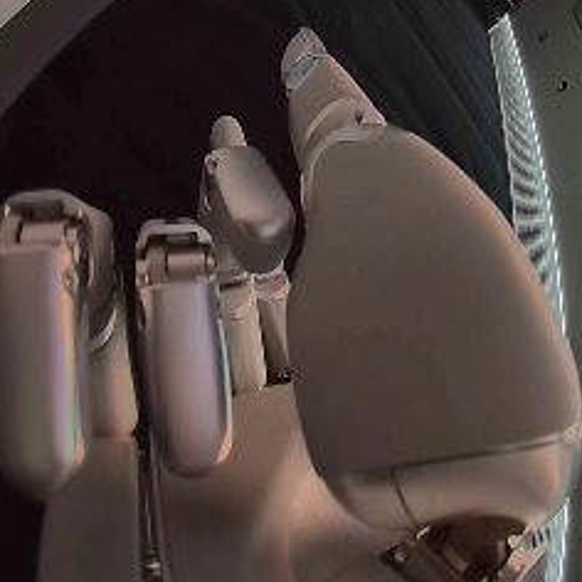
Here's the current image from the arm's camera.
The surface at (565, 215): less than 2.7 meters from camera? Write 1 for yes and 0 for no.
1
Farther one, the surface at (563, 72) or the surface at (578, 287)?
the surface at (563, 72)
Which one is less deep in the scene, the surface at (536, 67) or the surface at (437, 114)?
the surface at (437, 114)
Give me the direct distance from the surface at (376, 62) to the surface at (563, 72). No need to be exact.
around 1.4 meters
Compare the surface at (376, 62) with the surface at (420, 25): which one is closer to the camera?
the surface at (376, 62)
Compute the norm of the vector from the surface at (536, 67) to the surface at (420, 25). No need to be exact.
around 1.0 meters
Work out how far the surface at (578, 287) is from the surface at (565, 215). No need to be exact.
around 0.3 meters
